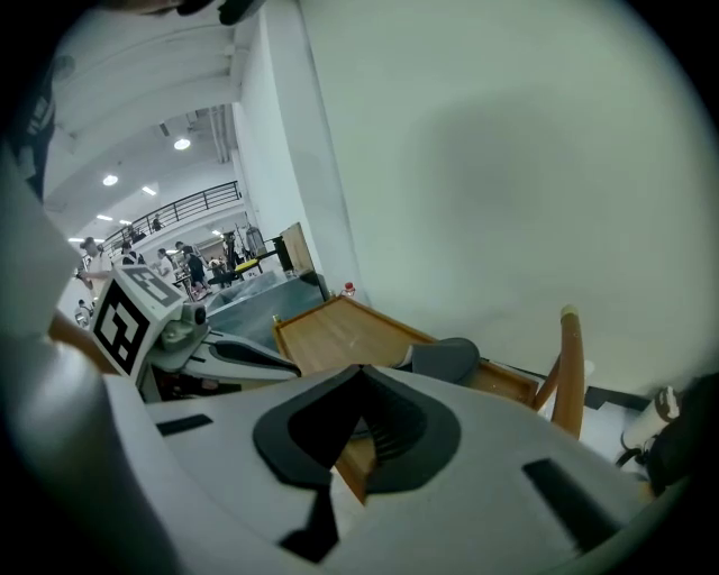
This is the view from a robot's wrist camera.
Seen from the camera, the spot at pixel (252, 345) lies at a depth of 16.7 cm.
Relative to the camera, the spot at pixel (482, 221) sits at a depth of 31.4 cm.
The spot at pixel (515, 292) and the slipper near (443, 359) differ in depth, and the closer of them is the slipper near (443, 359).
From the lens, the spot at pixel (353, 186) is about 58.5 cm away.
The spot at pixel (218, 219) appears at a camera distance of 530.1 cm.
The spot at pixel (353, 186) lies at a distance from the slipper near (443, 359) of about 61.1 cm.
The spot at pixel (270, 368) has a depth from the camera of 13.3 cm.
